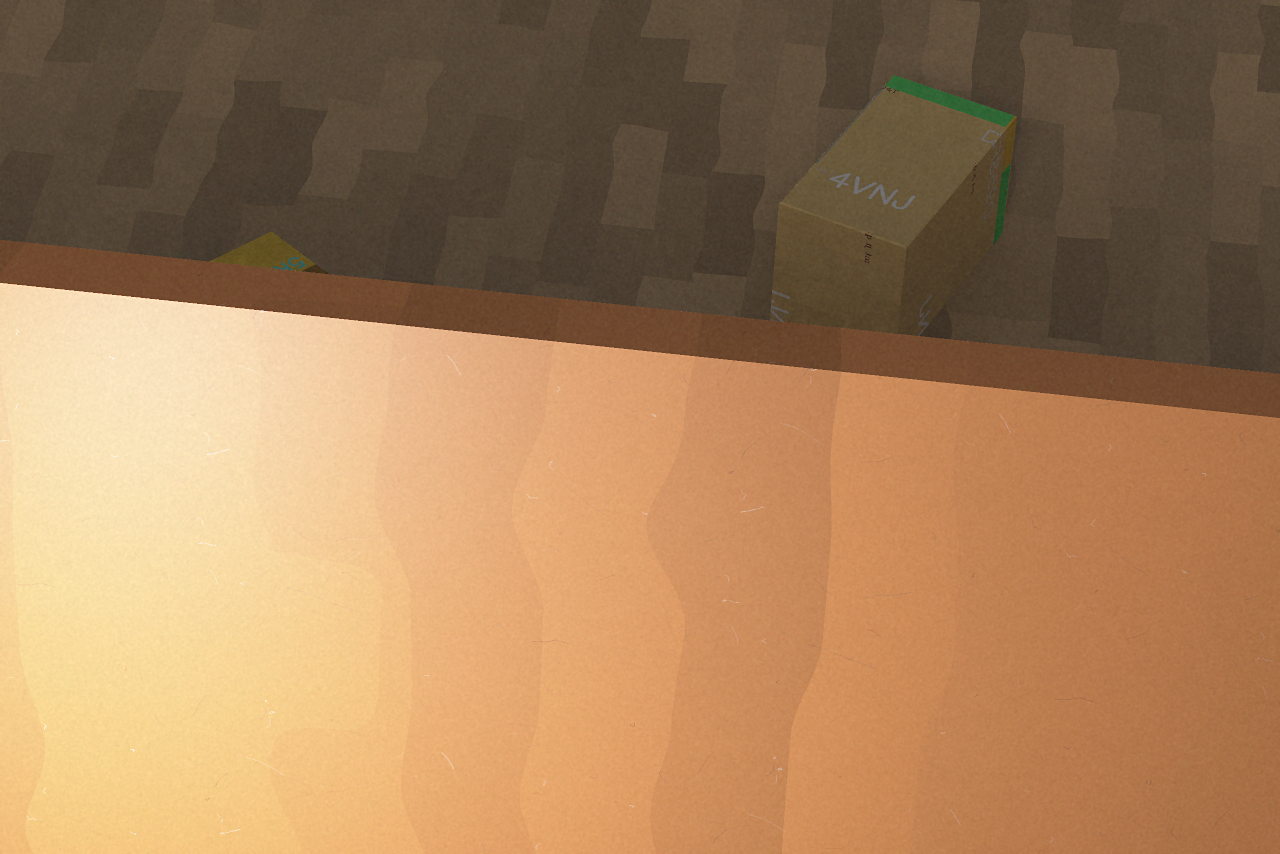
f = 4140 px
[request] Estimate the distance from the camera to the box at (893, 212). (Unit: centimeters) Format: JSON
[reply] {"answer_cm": 198}
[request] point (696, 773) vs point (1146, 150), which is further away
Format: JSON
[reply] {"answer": "point (1146, 150)"}
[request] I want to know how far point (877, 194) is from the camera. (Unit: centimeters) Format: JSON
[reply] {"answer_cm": 199}
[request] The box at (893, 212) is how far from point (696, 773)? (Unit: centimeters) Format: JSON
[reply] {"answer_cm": 74}
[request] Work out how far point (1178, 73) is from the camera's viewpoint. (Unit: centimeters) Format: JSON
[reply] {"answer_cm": 221}
